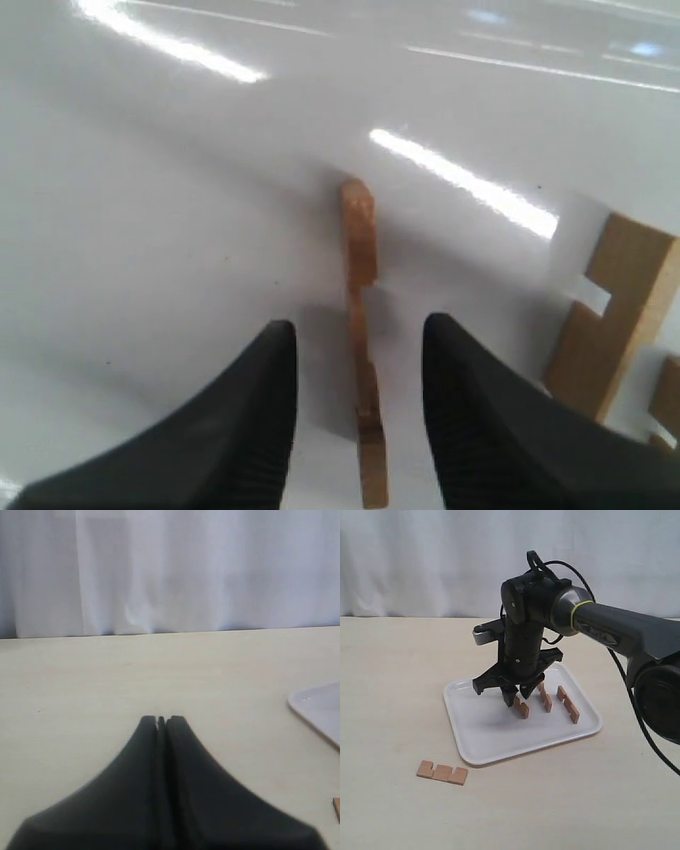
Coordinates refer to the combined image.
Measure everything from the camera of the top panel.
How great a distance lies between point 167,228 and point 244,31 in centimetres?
5.2

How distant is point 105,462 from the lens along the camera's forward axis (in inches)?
2.48

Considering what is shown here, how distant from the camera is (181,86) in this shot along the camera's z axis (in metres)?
0.13

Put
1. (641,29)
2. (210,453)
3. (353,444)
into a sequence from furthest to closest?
(353,444) > (641,29) > (210,453)

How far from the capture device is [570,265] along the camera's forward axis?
14.0cm

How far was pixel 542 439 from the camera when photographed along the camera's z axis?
0.07 m

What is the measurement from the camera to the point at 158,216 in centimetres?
13.3

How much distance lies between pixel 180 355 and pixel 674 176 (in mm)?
138

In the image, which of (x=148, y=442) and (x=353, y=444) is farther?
(x=353, y=444)

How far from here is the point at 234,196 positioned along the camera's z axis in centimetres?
13.2

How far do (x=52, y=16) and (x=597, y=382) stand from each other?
5.99 inches

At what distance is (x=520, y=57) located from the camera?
0.13 meters

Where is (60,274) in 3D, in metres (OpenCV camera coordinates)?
(-0.071, 0.011, 0.135)

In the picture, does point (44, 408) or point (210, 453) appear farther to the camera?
point (44, 408)

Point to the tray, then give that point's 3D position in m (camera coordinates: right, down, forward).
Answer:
(160, 213), at (-0.045, -0.005, 0.133)

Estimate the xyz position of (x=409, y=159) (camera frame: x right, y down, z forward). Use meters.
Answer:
(0.018, -0.019, 0.132)

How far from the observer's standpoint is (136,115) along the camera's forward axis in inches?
5.00

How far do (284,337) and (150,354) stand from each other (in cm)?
5.5
